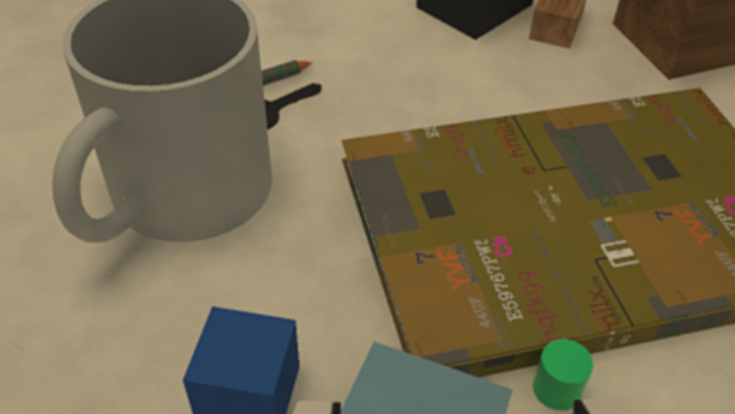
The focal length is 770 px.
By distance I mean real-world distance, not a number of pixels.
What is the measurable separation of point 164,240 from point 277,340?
0.329 feet

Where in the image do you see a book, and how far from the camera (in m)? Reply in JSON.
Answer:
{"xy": [580, 230], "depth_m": 0.342}

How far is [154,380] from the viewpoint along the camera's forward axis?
30.1 cm

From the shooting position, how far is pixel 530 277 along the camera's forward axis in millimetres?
323

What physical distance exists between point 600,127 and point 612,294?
0.351ft

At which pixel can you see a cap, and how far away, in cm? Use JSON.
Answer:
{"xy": [563, 374], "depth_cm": 28.3}

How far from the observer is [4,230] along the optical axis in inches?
13.92

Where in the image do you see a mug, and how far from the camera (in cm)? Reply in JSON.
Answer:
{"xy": [169, 133], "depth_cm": 30.5}

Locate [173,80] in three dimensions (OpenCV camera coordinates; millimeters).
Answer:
(-94, -61, 375)

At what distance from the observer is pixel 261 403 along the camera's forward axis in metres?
0.267

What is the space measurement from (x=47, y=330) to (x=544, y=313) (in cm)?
20.2

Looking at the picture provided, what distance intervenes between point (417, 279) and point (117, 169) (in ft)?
0.439

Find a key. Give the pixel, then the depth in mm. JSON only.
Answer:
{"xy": [289, 100], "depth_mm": 417}

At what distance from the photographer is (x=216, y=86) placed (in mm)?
299

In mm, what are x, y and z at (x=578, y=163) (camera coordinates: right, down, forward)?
(102, -21, 372)

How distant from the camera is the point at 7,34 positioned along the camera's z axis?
45.9 cm

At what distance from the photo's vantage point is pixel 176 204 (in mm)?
333

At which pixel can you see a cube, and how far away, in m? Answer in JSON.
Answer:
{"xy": [243, 373], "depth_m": 0.267}

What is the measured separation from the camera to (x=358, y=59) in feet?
1.475
